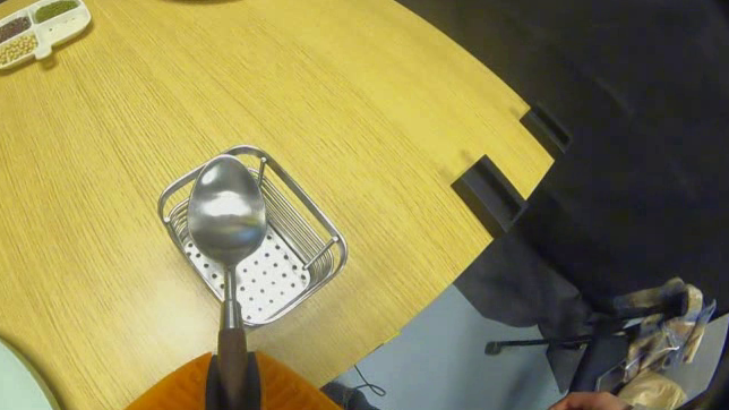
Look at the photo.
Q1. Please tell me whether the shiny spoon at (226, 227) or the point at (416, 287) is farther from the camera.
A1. The point at (416, 287).

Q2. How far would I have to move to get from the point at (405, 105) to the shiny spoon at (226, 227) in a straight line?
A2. 0.318 m.

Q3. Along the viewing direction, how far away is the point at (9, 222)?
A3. 0.204 m.

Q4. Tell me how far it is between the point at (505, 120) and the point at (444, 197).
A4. 0.198 m.

